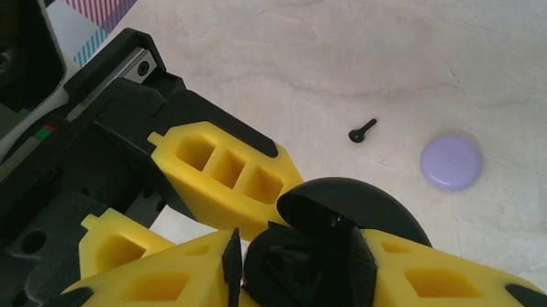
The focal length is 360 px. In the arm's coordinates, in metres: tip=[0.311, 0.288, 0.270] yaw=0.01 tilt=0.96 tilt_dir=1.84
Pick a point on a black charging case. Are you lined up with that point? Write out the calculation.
Black charging case: at (344, 208)
Spot straight below the gripper: (302, 250)
Error right in the picture ≈ 0.014 m
Error up in the picture ≈ 0.009 m
Picture right, in the arm's axes = (cos(yaw), sin(yaw)) = (cos(0.01), sin(0.01)) = (1.000, 0.010)
Picture up, in the arm's axes = (-sin(yaw), cos(yaw)) = (-0.010, 1.000)
Move = error right × picture right + error up × picture up = 0.014 × (1.000, 0.010) + 0.009 × (-0.010, 1.000) = (0.014, 0.009) m
New position = tip + move = (0.311, 0.288) + (0.014, 0.009) = (0.325, 0.297) m
Length of the move = √(0.014² + 0.009²) = 0.017 m
Lined up (within 0.02 m)? 0.017 < 0.02, so yes
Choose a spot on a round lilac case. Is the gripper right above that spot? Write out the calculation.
Round lilac case: at (452, 162)
Spot straight below the gripper: (302, 250)
Error right in the picture ≈ 0.060 m
Error up in the picture ≈ 0.088 m
Picture right, in the arm's axes = (cos(yaw), sin(yaw)) = (cos(0.01), sin(0.01)) = (1.000, 0.010)
Picture up, in the arm's axes = (-sin(yaw), cos(yaw)) = (-0.010, 1.000)
Move = error right × picture right + error up × picture up = 0.060 × (1.000, 0.010) + 0.088 × (-0.010, 1.000) = (0.059, 0.089) m
New position = tip + move = (0.311, 0.288) + (0.059, 0.089) = (0.370, 0.377) m
Length of the move = √(0.059² + 0.089²) = 0.107 m
Lined up (within 0.02 m)? 0.107 ≥ 0.02, so no
